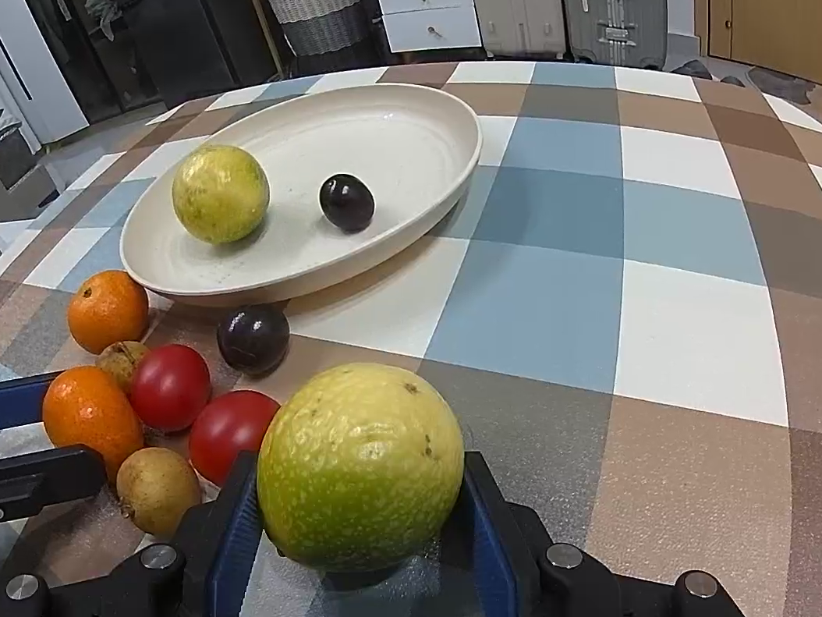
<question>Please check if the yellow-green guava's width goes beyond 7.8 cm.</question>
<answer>Nope</answer>
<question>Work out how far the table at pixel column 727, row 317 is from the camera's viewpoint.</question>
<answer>Approximately 13.8 cm.</answer>
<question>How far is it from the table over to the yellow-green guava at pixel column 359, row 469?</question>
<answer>Close to 14.7 cm.</answer>
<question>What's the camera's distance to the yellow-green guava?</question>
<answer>Depth: 9.2 cm.</answer>
